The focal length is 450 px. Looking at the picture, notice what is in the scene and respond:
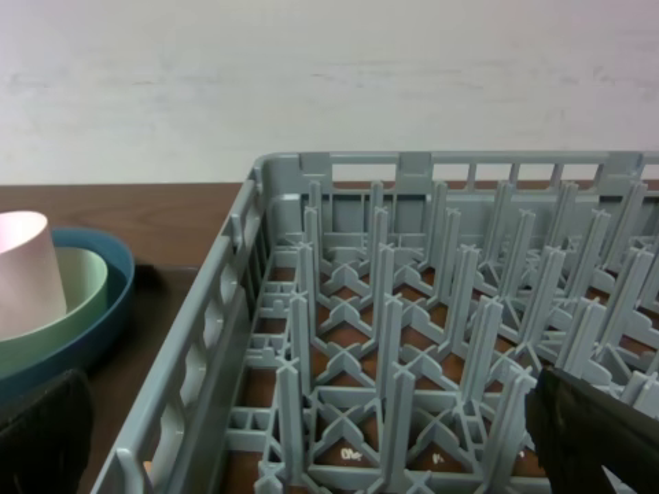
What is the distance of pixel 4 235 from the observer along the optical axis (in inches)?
12.72

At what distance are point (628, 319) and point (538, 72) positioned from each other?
1.093 ft

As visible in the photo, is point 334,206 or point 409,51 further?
point 409,51

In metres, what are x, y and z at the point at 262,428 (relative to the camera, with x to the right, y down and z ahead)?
(-0.041, 0.111, 0.270)

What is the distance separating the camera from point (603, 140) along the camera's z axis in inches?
22.13

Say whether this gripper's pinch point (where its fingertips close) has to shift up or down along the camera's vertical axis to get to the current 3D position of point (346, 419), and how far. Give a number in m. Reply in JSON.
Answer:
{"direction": "down", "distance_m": 0.065}

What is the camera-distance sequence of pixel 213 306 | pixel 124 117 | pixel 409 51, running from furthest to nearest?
pixel 124 117
pixel 409 51
pixel 213 306

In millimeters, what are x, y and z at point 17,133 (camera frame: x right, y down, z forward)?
(-433, -157, 587)

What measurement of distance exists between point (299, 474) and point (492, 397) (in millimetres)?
127

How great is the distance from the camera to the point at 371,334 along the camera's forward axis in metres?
0.333

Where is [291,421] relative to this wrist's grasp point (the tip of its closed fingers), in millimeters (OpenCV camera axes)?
(-13, 51, 123)

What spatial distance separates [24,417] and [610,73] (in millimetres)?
627

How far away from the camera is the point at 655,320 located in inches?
13.93

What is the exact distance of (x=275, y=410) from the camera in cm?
27.1

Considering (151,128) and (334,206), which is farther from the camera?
(151,128)

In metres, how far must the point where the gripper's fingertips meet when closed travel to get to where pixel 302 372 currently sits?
0.184

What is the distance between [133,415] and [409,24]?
0.490 meters

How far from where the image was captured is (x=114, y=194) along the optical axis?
59.2cm

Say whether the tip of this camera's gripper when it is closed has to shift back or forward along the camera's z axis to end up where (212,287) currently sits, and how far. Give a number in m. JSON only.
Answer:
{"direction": "forward", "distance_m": 0.157}

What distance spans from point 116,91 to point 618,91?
1.999 feet

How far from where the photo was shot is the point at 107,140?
588mm

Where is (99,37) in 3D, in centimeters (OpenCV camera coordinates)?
(-28.0, -25.5, 52.1)

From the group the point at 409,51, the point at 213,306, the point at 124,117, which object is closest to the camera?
the point at 213,306

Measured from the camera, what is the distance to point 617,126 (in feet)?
1.817

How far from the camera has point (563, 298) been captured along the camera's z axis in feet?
1.213

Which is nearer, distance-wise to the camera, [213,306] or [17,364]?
[213,306]

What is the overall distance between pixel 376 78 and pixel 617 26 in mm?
262
